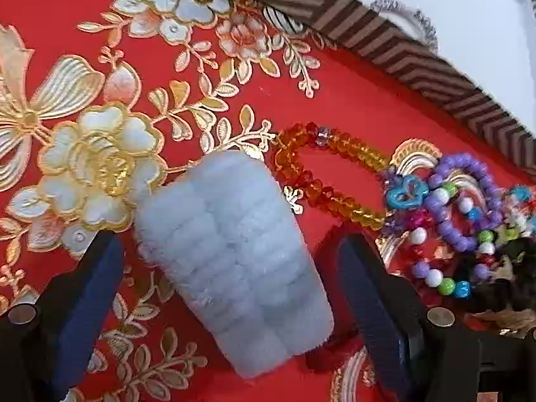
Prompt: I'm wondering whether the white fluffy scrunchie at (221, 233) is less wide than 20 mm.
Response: no

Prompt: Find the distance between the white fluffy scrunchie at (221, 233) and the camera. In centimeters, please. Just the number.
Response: 12.0

